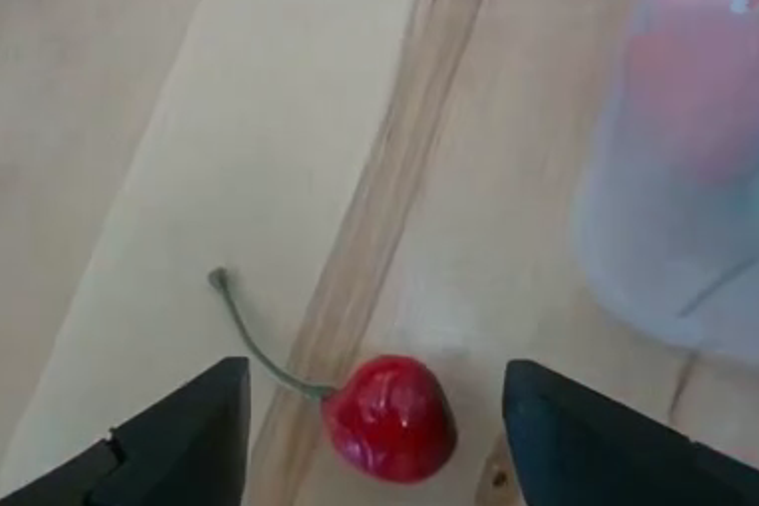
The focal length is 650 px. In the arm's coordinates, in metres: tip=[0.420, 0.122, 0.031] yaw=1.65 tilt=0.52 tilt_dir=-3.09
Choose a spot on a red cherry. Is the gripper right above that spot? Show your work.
Red cherry: pixel (393, 419)
Spot straight below the gripper: (374, 386)
Offset right in the picture ≈ 0.004 m
Offset up in the picture ≈ -0.006 m
Picture right, in the arm's axes = (cos(yaw), sin(yaw)) = (cos(1.65), sin(1.65)) = (-0.079, 0.997)
Picture up, in the arm's axes = (-sin(yaw), cos(yaw)) = (-0.997, -0.079)
Move = offset right × picture right + offset up × picture up = 0.004 × (-0.079, 0.997) + (-0.006) × (-0.997, -0.079) = (0.006, 0.004) m
Target = tip + move = (0.420, 0.122) + (0.006, 0.004) = (0.426, 0.126) m
Distance to move = √(0.006² + 0.004²) = 0.007 m
Lined up (within 0.02 m)? 0.007 < 0.02, so yes
